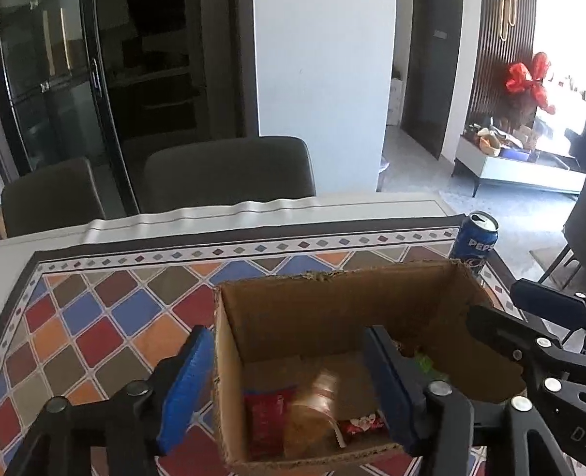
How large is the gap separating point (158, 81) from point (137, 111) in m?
0.359

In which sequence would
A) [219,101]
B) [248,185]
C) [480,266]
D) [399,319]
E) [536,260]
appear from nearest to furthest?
[399,319] → [480,266] → [248,185] → [219,101] → [536,260]

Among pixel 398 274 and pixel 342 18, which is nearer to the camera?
pixel 398 274

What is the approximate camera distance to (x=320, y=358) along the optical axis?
327 millimetres

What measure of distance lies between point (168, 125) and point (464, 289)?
9.177 ft

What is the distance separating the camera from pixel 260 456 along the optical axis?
0.236 m

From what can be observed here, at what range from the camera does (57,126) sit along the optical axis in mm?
1125

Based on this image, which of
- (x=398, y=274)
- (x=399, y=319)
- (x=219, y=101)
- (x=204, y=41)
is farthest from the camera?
(x=219, y=101)

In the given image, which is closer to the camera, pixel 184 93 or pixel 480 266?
pixel 480 266

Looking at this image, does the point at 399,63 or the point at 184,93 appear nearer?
the point at 184,93

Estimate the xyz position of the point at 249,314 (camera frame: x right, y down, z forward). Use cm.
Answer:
(-3.9, 6.8, 25.7)

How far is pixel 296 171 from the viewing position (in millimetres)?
624

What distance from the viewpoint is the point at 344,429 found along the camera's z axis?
0.250 meters

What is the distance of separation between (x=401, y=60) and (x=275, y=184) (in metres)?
3.223

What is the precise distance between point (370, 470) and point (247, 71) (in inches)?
49.88

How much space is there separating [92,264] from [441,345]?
0.572 metres

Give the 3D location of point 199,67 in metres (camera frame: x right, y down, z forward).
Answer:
(-0.452, -0.839, 1.237)

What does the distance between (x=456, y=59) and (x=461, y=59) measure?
0.523 feet

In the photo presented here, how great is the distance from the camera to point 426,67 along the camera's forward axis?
2.598 m

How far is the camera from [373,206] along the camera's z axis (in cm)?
60.0

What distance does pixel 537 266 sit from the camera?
146.5 centimetres

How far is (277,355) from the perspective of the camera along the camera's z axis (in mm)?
317

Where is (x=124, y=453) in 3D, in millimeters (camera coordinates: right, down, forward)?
(-42, 53, 50)
